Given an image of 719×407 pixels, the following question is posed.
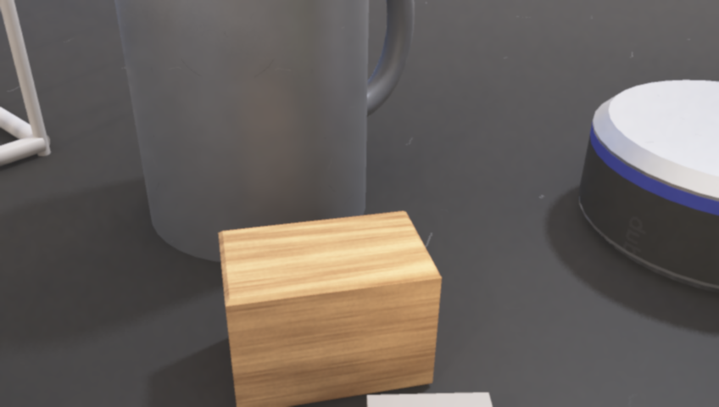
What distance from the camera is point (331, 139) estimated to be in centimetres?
19.7

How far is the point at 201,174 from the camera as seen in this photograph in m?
0.192

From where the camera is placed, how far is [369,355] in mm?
155

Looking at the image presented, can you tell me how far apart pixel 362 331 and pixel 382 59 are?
132 mm

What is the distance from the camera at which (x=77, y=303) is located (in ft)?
0.620

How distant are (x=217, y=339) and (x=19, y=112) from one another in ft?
0.592

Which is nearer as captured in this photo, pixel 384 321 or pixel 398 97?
pixel 384 321

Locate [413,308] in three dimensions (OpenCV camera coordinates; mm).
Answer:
(12, 23, 151)

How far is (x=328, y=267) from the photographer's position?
14.9 centimetres

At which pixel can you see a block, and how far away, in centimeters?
(329, 309), 14.6 centimeters

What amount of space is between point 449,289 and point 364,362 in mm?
49

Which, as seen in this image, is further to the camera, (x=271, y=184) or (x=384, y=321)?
(x=271, y=184)

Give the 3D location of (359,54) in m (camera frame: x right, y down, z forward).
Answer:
(0.000, -0.042, 0.196)

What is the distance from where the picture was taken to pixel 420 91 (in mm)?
325

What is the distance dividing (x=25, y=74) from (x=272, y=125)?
0.118 metres

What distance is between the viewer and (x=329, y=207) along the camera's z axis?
0.207 meters

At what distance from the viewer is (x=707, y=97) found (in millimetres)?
229

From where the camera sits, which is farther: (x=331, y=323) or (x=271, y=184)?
(x=271, y=184)
